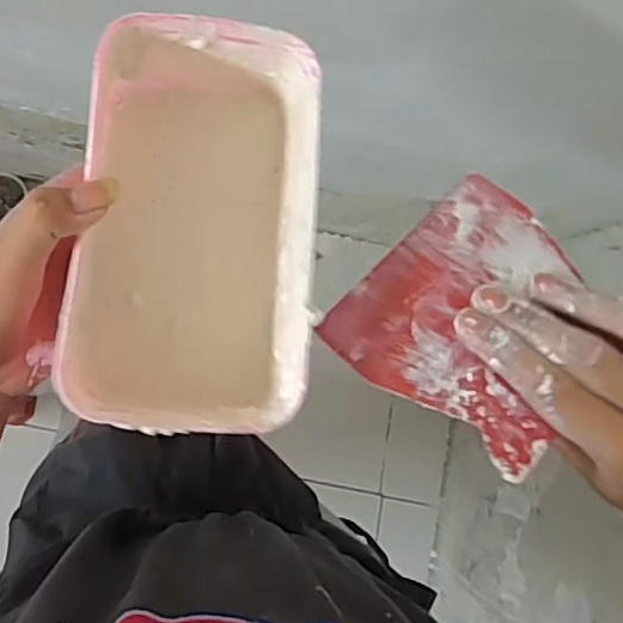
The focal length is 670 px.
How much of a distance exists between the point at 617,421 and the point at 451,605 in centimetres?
116.9

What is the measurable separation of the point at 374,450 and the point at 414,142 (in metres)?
0.84

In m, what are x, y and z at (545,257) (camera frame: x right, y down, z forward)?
(0.111, -0.029, 0.353)

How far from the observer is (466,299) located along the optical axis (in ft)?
1.12

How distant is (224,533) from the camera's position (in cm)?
38.6

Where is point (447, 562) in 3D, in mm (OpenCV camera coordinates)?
(246, 474, 1446)

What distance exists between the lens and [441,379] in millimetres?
326

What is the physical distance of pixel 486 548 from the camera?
4.224ft

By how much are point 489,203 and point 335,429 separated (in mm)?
1134

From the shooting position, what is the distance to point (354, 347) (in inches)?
12.86

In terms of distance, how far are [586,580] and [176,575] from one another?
0.85 metres

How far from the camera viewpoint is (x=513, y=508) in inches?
48.45

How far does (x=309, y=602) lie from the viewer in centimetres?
31.3

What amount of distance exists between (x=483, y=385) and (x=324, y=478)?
1.16 metres

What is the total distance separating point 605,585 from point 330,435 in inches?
22.71

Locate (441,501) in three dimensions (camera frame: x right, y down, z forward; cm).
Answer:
(24.6, 37.2, 149.2)

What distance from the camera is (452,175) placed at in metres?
0.79

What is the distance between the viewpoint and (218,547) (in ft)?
1.20
